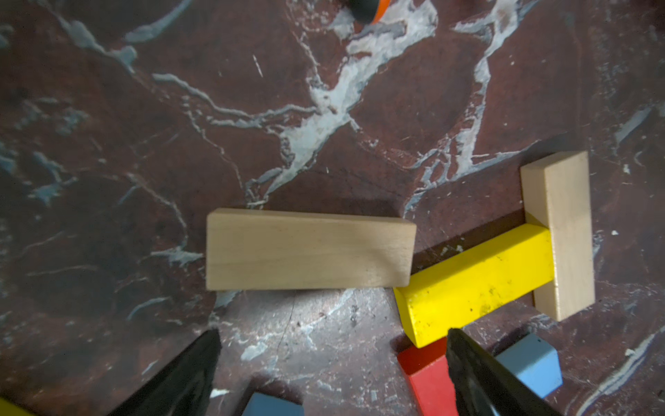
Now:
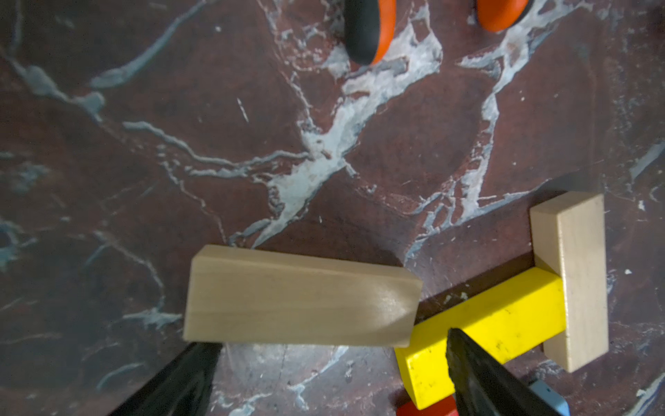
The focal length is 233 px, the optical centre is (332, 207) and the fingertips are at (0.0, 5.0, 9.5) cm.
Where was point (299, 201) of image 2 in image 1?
[308, 153]
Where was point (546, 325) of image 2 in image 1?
[536, 273]
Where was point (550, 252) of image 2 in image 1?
[539, 207]
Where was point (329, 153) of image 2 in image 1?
[334, 108]
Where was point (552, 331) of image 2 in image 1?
[541, 280]
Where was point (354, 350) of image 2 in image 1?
[358, 294]
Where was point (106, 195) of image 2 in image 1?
[137, 140]
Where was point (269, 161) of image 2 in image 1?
[281, 114]
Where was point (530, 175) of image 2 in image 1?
[521, 136]
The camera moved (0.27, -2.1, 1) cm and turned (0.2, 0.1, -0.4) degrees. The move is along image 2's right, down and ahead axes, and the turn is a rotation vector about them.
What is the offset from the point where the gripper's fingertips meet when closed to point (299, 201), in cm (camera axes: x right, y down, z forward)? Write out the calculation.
Same point in image 1: (308, 153)
Lens distortion: small
With the camera's turn undone = (308, 153) rotated by (-0.2, -0.1, 0.4) degrees = (308, 154)
Disparity in y = 154 - 201 = -47 px
Pixels from centre = 154 - 207 = -53 px
Depth = (focal length * move down - pixels from centre * move ahead) / disparity = (233 * (-2.1) - (-53) * 1) / (-47) = (-489.3 - (-53)) / (-47) = -436.3 / (-47) = 9.3 cm
Right of the camera = (x - centre x) * depth / focal length = (299 - 332) * 9.3 / 233 = -1.3 cm
Down from the camera = (y - centre y) * depth / focal length = (201 - 207) * 9.3 / 233 = -0.2 cm
Offset = (right, down, depth) - fingertips = (-1.3, -0.2, 9.3) - (0.0, 5.0, 9.5) = (-1.3, -5.2, -0.2) cm
Would closing now pinch that exact spot? no
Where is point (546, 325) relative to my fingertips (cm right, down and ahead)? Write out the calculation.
Same point in image 1: (536, 273)
Lens distortion: small
With the camera's turn undone = (536, 273) rotated by (-0.2, -0.1, 0.4) degrees = (535, 275)
Disparity in y = 275 - 325 = -50 px
Pixels from centre = 275 - 207 = 68 px
Depth = (focal length * move down - pixels from centre * move ahead) / disparity = (233 * (-2.1) - 68 * 1) / (-50) = (-489.3 - 68) / (-50) = -557.3 / (-50) = 11.1 cm
Right of the camera ~ 10.3 cm
Down from the camera ~ 5.2 cm
Offset = (right, down, depth) - fingertips = (10.3, 5.2, 11.1) - (0.0, 5.0, 9.5) = (10.3, 0.2, 1.6) cm
Would closing now pinch that exact spot? no
